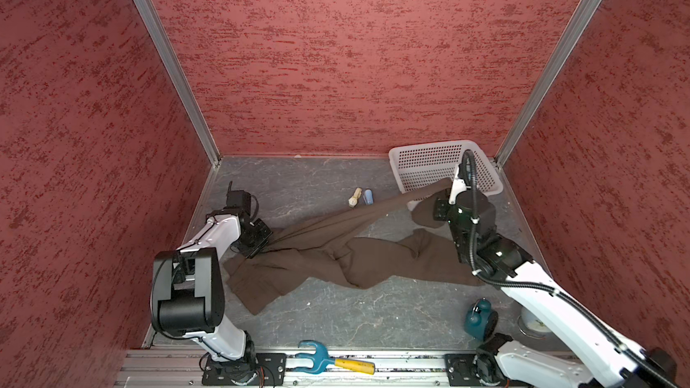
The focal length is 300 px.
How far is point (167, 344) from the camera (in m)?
0.792
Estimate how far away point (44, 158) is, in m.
0.558
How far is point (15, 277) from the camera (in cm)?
51.0
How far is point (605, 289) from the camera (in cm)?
77.2
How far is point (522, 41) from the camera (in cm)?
90.6
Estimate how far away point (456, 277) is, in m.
0.922
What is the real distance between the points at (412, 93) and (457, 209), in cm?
59.5
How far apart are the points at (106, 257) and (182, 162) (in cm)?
41.6
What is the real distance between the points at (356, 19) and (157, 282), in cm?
79.6
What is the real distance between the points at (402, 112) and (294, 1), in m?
0.503
